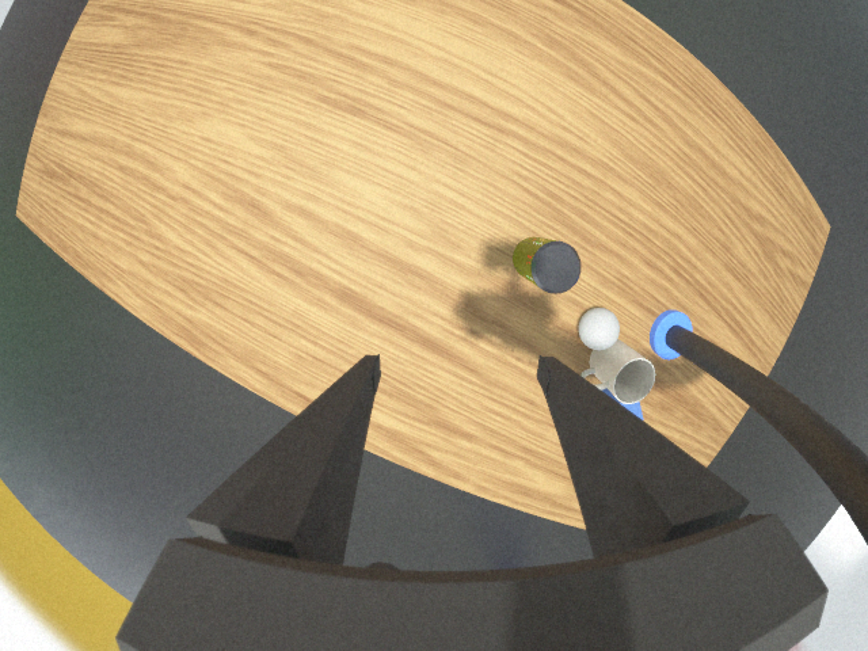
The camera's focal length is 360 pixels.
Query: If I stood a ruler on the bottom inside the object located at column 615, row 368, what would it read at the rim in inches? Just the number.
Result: 3.7
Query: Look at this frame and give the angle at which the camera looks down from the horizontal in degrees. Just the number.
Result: 74
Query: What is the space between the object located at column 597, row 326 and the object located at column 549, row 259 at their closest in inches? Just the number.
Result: 3.3
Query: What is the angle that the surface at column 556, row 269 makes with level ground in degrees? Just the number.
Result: 0
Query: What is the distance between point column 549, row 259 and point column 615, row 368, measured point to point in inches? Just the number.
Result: 8.2
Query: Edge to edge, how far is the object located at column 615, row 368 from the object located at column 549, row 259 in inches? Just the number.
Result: 6.1
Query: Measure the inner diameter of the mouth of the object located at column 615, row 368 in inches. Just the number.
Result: 2.8
